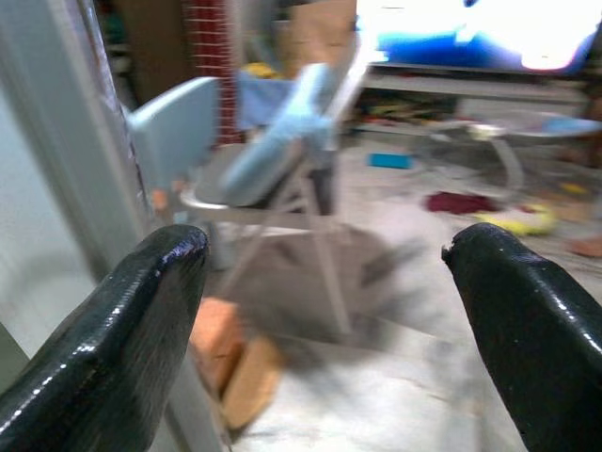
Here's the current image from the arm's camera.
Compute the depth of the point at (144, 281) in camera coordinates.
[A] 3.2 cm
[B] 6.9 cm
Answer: B
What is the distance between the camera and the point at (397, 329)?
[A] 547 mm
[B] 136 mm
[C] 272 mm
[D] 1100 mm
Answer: D
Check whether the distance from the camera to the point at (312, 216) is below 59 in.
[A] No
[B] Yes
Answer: B
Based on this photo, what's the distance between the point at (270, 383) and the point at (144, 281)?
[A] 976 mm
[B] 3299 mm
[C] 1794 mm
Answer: A
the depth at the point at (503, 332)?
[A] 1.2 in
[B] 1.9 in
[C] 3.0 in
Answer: C
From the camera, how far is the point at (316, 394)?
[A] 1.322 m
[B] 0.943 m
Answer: B
